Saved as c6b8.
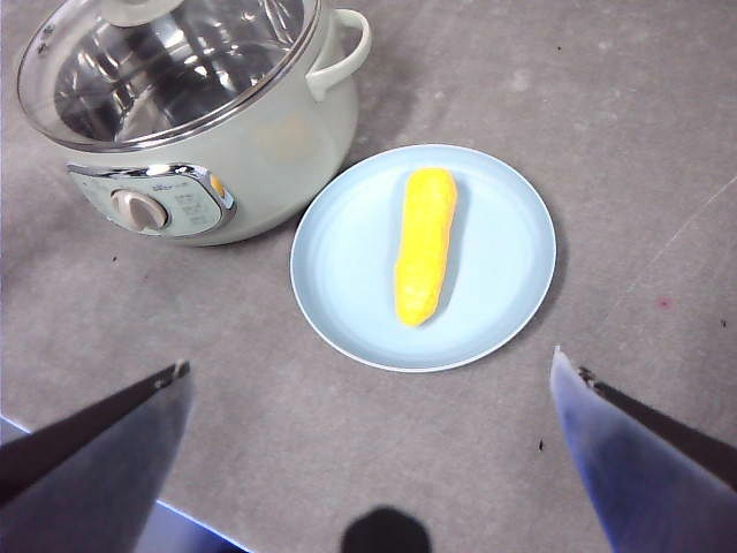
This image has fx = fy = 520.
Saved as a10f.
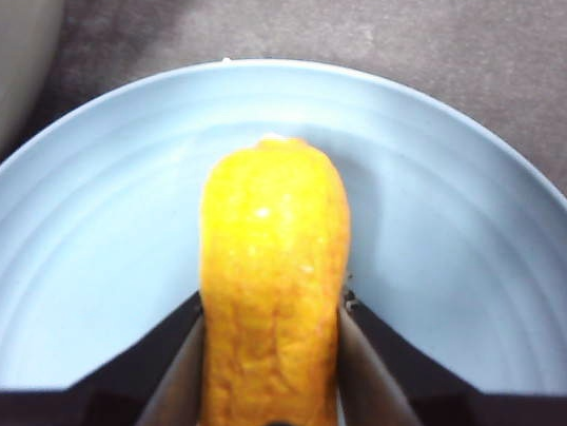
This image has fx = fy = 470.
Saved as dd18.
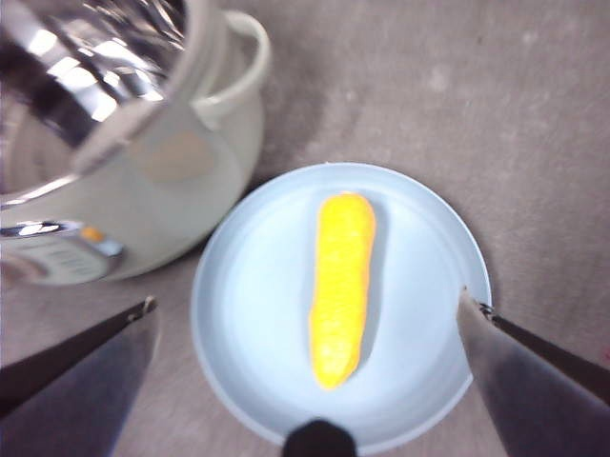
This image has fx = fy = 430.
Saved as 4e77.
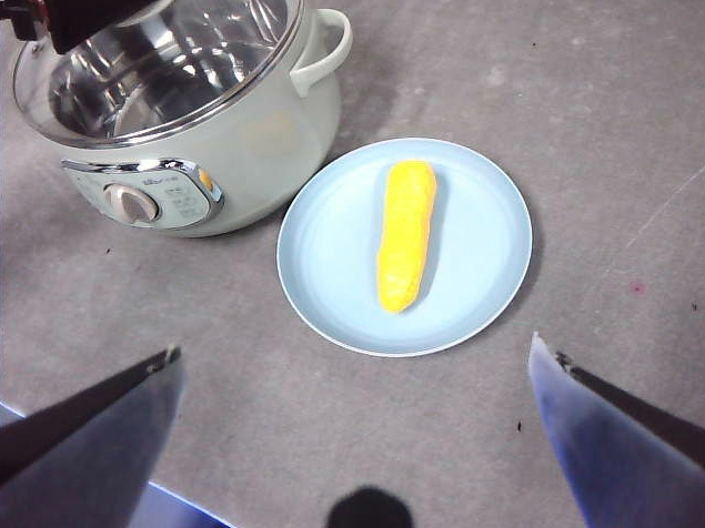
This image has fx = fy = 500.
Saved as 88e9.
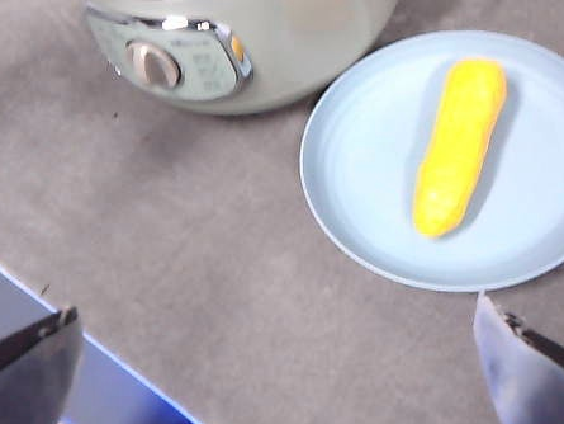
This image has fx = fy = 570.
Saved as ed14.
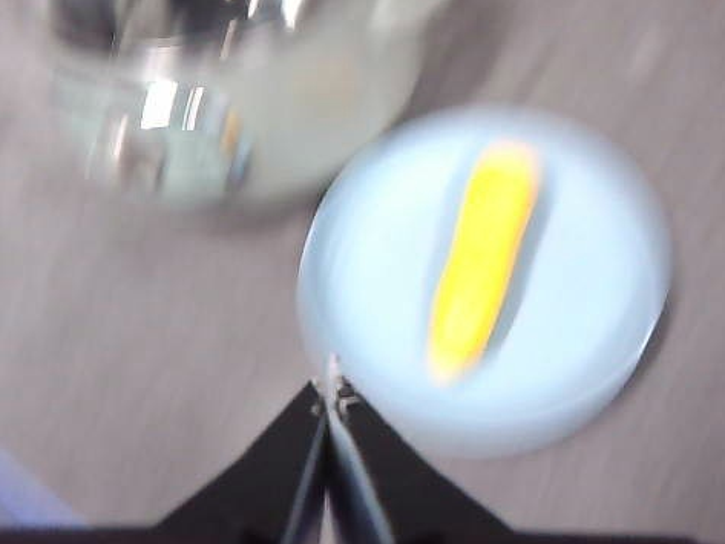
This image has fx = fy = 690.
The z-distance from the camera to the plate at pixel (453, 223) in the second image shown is 139 mm.
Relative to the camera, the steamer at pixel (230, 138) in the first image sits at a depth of 348 mm.
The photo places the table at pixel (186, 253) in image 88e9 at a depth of 407 mm.
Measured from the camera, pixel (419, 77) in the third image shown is 377 mm away.
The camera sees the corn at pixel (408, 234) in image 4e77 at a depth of 375 mm.
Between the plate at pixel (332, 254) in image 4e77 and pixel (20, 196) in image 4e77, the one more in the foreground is the plate at pixel (332, 254) in image 4e77.
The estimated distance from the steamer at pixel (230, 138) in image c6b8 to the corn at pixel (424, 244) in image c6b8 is 151 mm.
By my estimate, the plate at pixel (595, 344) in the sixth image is 380 mm from the camera.
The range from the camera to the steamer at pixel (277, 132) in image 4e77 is 378 mm.
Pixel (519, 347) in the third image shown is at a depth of 101 mm.
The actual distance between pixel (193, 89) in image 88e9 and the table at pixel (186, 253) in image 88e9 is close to 115 mm.
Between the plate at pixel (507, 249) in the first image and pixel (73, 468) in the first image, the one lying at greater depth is the plate at pixel (507, 249) in the first image.
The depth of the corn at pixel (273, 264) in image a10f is 105 mm.
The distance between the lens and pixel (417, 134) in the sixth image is 447 mm.
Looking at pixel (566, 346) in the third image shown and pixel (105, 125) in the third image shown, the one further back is pixel (105, 125) in the third image shown.
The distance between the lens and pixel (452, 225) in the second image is 139 mm.
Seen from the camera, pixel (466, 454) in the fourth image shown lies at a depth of 326 mm.
